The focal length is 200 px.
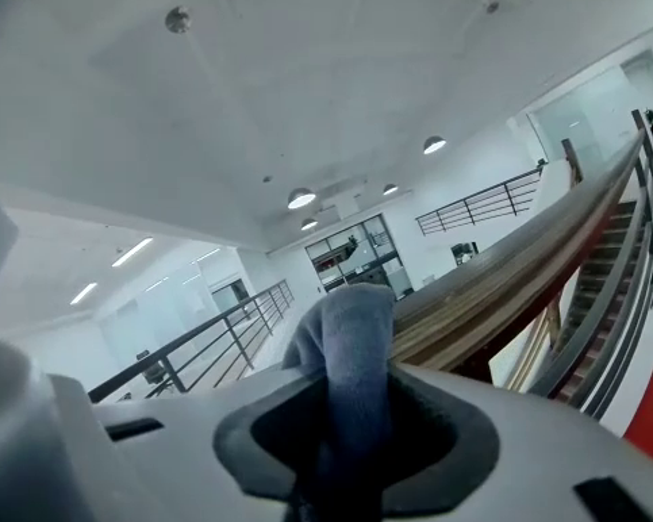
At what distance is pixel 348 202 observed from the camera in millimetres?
6477

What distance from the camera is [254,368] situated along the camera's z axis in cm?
274.1

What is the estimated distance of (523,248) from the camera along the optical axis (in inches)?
5.93

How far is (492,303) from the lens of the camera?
0.454ft

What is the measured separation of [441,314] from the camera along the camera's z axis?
0.143m

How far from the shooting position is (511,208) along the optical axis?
3.724 metres

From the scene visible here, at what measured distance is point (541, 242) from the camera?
148mm
